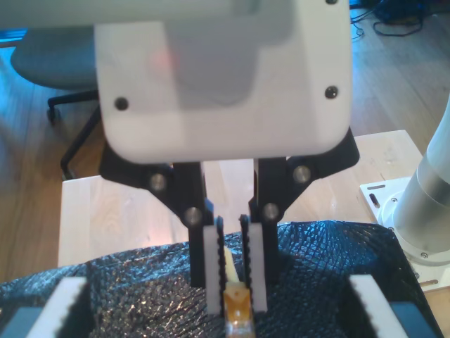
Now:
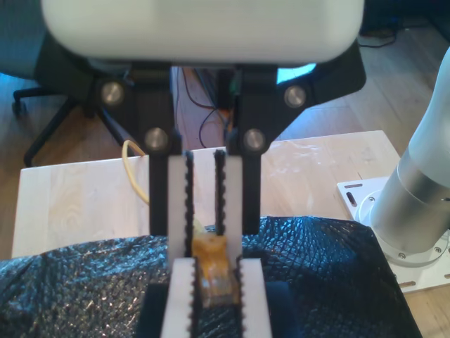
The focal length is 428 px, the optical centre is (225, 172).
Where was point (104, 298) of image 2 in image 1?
[143, 302]
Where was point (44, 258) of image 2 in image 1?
[89, 266]
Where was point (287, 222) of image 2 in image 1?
[311, 226]
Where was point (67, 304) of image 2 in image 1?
[111, 308]
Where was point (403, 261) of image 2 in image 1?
[425, 260]
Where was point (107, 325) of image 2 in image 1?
[147, 327]
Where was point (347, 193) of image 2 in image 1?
[370, 194]
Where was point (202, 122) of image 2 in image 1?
hidden
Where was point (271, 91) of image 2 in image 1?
moved
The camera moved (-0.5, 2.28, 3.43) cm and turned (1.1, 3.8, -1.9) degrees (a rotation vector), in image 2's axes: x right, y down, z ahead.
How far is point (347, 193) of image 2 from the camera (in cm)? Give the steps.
In image 1: (370, 194)
Lens distortion: small
Without the rotation = (370, 194) rotated by (-1.1, -3.8, 1.9) degrees = (338, 206)
Parallax in y = 206 - 193 = 13 px
Pixels from centre = 206 - 172 = 34 px
Depth = (focal length * move down - pixels from centre * move ahead) / parallax = (428 * 2.28 - 34 * 3.43) / 13 = (975.84 - 116.62) / 13 = 859.22 / 13 = 66.1 cm
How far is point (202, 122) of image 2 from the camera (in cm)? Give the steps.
In image 1: hidden, so can't triangulate
Depth by eye: about 183.9 cm
